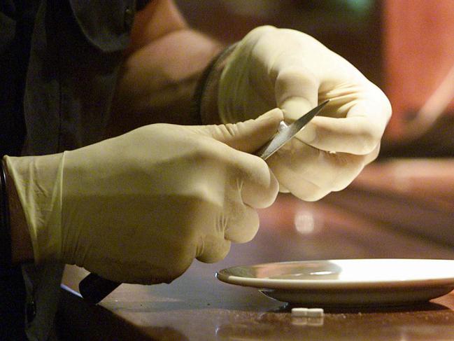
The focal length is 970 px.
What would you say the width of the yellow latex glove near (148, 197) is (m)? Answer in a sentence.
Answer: I'd say 0.103 m.
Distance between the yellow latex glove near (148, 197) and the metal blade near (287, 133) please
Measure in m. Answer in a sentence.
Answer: They're about 0.105 m apart.
